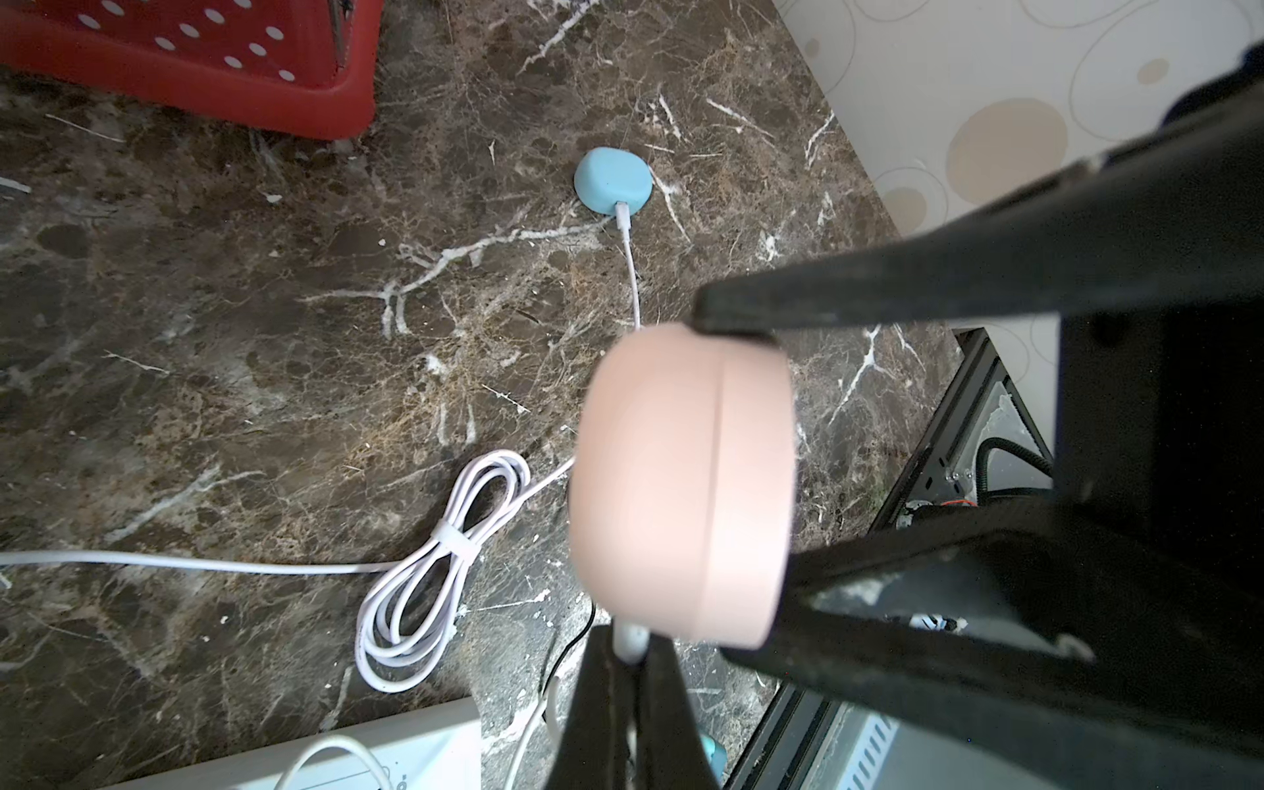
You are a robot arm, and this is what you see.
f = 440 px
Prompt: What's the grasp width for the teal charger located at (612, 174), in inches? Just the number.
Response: 2.3

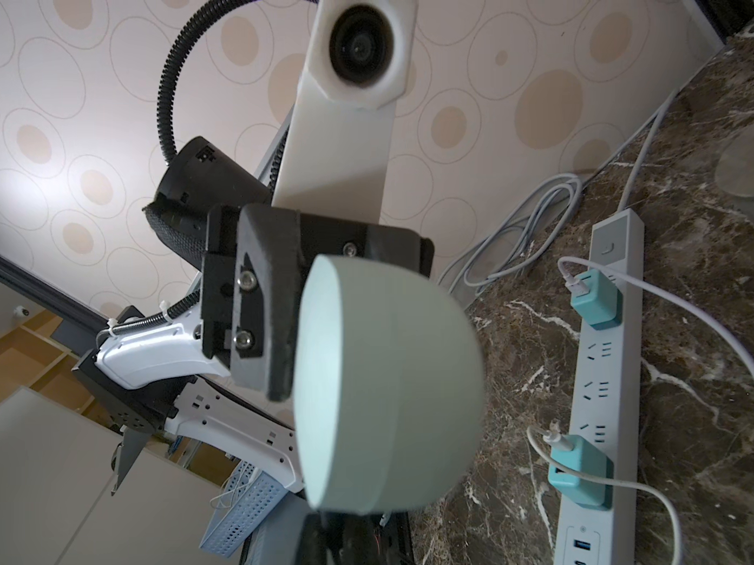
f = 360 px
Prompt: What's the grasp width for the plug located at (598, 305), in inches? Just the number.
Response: 1.7

